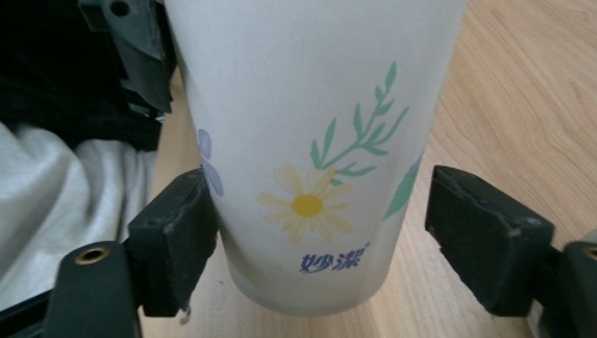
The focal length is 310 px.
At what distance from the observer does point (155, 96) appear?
0.10 metres

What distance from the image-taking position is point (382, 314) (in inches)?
6.69

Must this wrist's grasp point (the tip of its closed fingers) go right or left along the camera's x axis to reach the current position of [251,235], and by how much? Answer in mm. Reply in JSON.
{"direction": "left", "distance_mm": 21}

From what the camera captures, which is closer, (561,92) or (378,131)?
(378,131)

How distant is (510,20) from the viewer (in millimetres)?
289

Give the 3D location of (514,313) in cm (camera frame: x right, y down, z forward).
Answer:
(5.0, 3.3, 7.0)

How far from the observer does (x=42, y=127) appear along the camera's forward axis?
271mm

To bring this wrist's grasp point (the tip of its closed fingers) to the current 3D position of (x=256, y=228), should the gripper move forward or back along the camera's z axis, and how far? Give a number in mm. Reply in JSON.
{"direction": "back", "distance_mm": 35}

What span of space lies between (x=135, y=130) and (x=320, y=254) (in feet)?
1.00

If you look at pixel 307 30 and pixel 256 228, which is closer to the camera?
pixel 307 30

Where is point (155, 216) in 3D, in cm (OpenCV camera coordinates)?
(-3.2, 1.1, 7.0)

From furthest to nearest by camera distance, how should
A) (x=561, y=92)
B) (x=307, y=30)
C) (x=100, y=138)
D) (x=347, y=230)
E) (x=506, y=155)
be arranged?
(x=100, y=138) > (x=561, y=92) > (x=506, y=155) > (x=347, y=230) > (x=307, y=30)

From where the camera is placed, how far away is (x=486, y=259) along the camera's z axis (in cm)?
7.3

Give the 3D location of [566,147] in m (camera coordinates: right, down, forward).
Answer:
(0.183, -0.015, 0.206)

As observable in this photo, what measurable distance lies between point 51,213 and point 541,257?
0.28m

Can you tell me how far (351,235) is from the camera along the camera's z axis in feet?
0.25

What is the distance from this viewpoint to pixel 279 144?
62mm

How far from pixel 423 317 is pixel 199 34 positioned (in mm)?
175

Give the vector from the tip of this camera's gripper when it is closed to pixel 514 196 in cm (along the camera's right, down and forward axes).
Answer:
(13.0, 0.9, 8.1)

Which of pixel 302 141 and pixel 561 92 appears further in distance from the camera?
pixel 561 92

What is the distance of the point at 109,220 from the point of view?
0.740 feet

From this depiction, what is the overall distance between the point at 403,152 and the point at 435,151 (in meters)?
0.17

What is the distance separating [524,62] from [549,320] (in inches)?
10.49

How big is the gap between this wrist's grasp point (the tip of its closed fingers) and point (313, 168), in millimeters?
49

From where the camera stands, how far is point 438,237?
9.2cm

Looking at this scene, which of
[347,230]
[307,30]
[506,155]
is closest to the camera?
[307,30]

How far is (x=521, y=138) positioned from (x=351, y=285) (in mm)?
200
